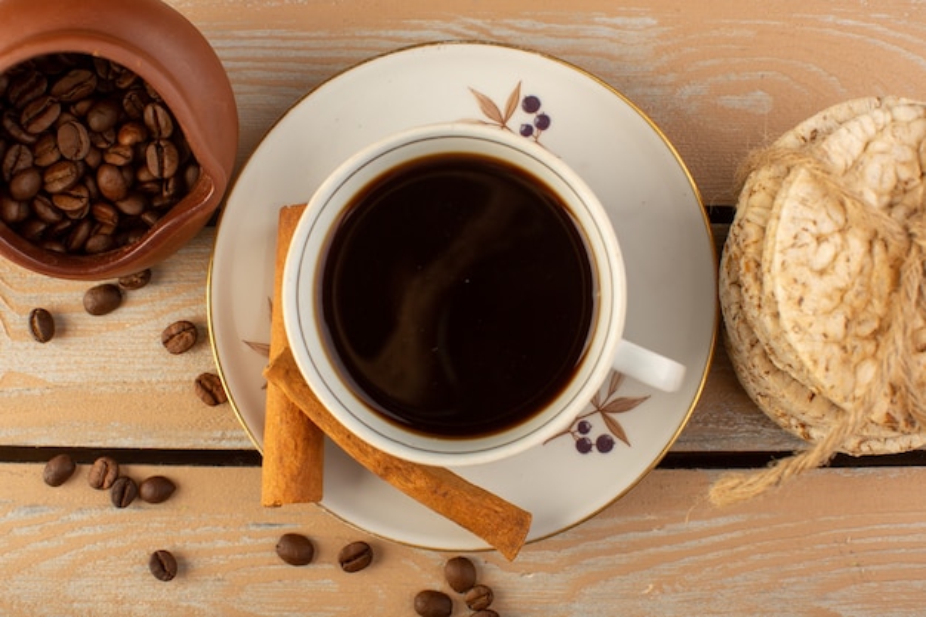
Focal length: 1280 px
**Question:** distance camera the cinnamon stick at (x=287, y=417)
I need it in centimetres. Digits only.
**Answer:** 35.8

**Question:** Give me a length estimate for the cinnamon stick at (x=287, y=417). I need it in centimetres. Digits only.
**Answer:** 8.1

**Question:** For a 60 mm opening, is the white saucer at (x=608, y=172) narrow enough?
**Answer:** no

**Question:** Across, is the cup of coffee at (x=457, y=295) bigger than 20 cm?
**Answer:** no

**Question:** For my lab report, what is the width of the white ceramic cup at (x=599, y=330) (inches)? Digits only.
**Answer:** 3.5

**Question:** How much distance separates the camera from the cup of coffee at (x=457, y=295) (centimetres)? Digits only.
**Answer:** 35.7

